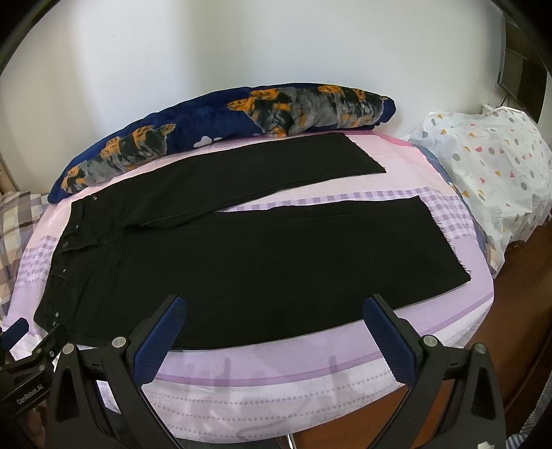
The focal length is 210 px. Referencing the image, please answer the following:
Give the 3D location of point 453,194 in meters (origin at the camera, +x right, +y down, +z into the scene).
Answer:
(0.359, -0.081, 0.309)

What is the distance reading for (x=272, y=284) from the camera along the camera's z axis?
8.13 inches

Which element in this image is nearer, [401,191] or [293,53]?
[401,191]

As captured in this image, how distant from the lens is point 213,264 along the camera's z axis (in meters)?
0.227

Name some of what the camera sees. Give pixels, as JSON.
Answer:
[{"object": "white spotted bag", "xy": [497, 173]}]

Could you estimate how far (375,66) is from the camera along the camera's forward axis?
0.466 meters

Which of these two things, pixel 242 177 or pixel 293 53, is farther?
pixel 293 53

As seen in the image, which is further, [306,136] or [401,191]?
[306,136]

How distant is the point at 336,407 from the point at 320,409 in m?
0.013

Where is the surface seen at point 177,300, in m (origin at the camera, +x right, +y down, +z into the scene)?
(-0.049, 0.033, 0.095)

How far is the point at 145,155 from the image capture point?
0.445m

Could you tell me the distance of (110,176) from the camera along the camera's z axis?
0.438 meters

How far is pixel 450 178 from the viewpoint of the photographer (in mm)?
427

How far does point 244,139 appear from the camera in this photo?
0.501m

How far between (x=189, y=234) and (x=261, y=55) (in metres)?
0.535

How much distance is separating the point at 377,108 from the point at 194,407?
2.280 ft

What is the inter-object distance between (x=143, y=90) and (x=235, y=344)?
0.695 meters

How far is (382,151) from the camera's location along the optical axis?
44.6cm
